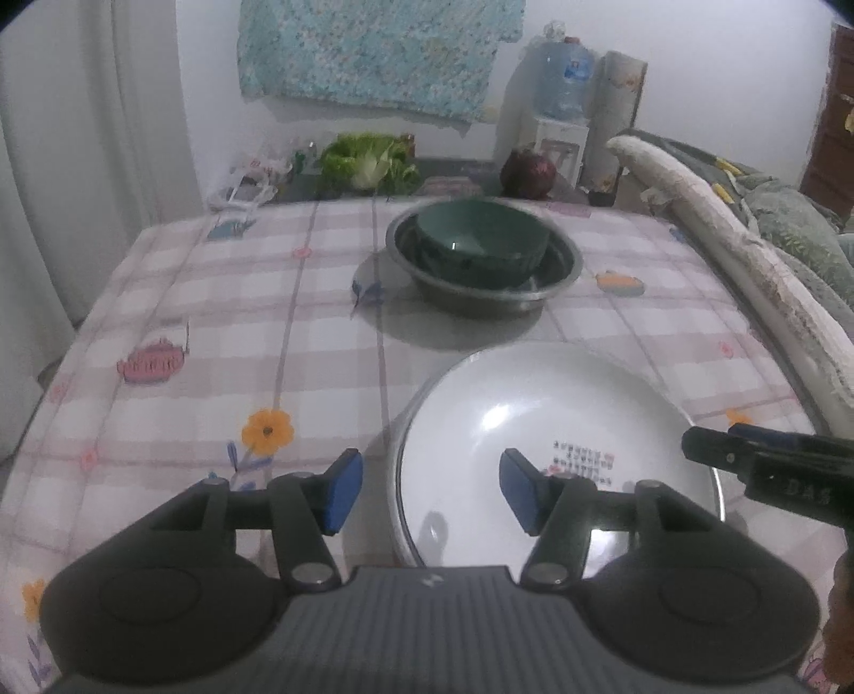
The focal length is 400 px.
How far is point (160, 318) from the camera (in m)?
0.308
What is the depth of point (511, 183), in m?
0.612
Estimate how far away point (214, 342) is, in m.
0.291
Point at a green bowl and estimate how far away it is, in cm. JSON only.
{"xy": [487, 259], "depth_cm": 28.7}
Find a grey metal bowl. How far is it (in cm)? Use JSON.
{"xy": [559, 268], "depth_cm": 32.3}
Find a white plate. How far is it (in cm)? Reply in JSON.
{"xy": [547, 401], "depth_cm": 24.6}
